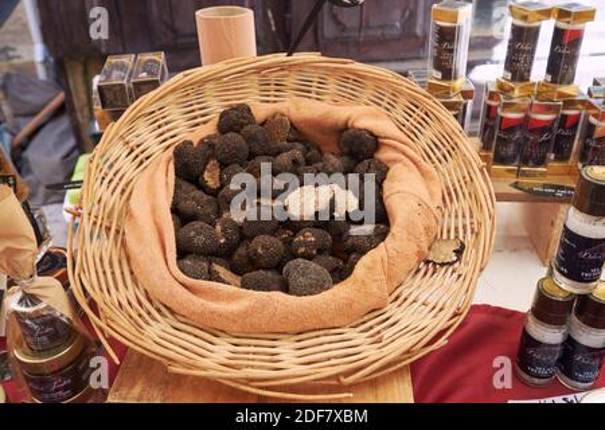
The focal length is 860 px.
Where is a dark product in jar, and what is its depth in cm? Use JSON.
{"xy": [543, 333], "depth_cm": 90.1}
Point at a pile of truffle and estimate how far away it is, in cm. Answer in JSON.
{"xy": [269, 239], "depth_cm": 91.6}
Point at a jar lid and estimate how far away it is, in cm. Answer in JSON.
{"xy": [49, 356], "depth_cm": 85.7}
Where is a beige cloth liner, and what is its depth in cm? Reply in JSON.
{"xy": [287, 308], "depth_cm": 82.9}
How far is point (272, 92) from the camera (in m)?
1.109
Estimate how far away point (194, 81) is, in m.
1.040
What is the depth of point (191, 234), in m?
0.928
